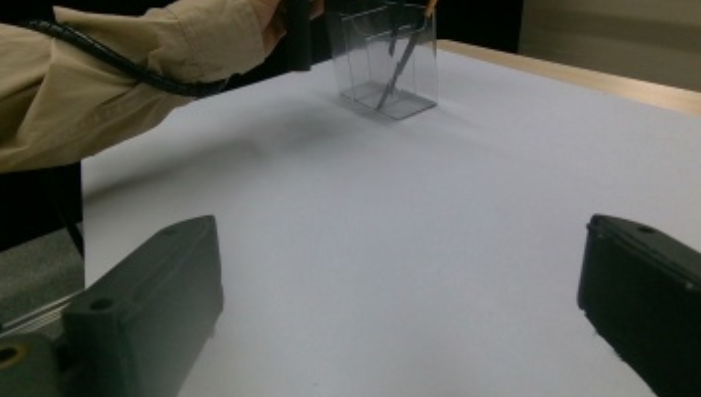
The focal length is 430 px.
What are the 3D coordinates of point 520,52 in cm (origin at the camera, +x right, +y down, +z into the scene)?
(67.2, -57.7, 168.4)

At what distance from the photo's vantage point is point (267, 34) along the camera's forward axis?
411 mm

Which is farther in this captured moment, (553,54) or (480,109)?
(553,54)

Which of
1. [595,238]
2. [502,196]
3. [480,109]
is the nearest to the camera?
[595,238]

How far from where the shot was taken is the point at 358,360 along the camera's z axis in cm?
22.1

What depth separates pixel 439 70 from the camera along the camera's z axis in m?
0.564

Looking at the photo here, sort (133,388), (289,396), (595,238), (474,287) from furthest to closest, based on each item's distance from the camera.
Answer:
(474,287) → (289,396) → (595,238) → (133,388)

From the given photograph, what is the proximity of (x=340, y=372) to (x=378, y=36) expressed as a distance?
1.085ft

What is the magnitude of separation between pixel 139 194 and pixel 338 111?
0.229m

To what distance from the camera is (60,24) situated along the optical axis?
35.4 centimetres

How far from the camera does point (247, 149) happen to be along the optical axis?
0.456 m

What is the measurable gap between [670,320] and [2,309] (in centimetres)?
176.8

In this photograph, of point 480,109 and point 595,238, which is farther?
point 480,109

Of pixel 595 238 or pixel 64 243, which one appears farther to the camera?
pixel 64 243

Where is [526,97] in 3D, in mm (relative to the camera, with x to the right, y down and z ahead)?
(189, -108, 456)

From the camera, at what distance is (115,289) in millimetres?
65

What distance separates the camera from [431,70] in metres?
0.448

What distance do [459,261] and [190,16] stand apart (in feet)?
0.992

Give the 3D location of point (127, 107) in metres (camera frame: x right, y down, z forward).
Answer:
(-0.196, -0.080, 0.384)

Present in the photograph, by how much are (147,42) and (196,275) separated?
0.354 meters

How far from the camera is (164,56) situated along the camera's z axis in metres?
0.375

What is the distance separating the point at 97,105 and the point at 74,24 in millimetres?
66

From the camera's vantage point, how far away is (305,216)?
340 mm
